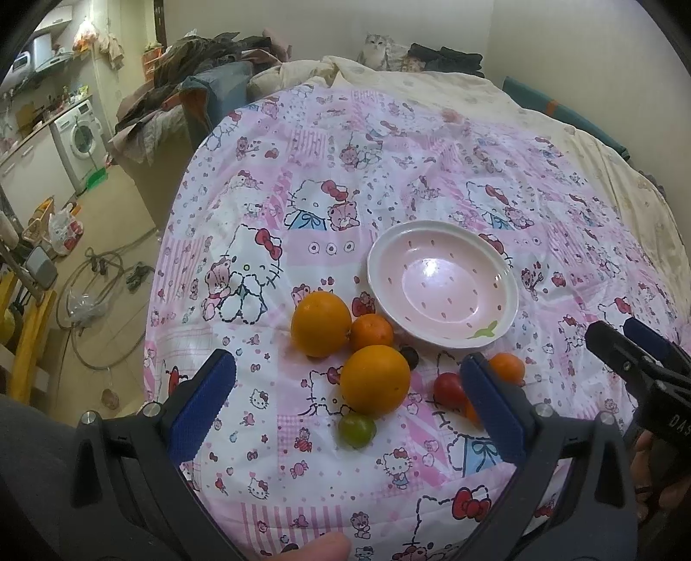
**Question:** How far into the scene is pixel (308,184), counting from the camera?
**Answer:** 16.7 inches

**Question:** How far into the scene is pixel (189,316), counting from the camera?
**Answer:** 10.3 inches

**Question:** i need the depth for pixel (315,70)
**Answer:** 30.4 inches

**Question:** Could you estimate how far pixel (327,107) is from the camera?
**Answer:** 24.1 inches

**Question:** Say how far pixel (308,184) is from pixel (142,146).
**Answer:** 22.4 inches

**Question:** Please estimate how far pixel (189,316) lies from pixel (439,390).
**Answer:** 10.9 inches

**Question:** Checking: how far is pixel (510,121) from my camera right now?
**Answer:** 31.7 inches

